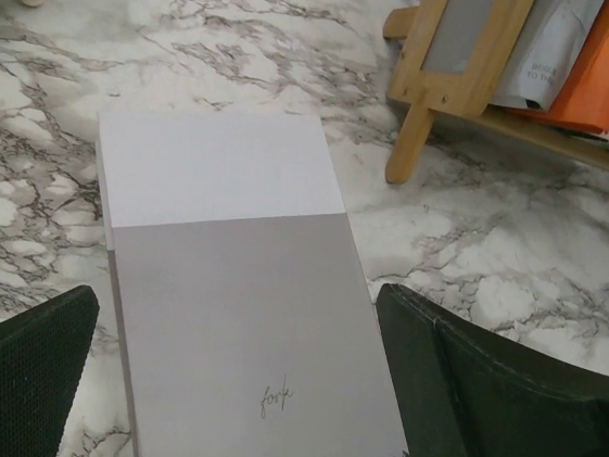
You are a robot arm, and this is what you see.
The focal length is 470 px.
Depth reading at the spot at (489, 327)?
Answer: 432 mm.
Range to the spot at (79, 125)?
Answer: 342 mm.
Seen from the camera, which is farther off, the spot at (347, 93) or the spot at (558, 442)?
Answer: The spot at (347, 93).
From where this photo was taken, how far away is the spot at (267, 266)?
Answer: 318 mm.
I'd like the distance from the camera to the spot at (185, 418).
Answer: 264 mm.
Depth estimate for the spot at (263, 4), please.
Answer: 475 mm.
